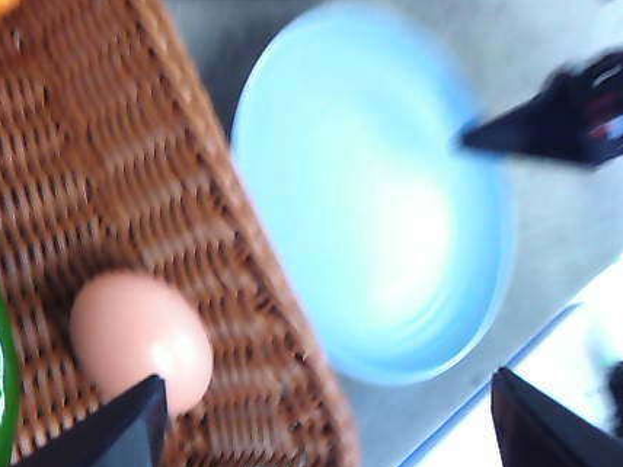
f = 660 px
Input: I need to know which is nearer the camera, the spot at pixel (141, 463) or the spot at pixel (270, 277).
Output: spot at pixel (141, 463)
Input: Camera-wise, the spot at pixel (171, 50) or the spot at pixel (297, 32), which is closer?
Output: spot at pixel (171, 50)
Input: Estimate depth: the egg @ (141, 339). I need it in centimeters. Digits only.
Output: 23.4
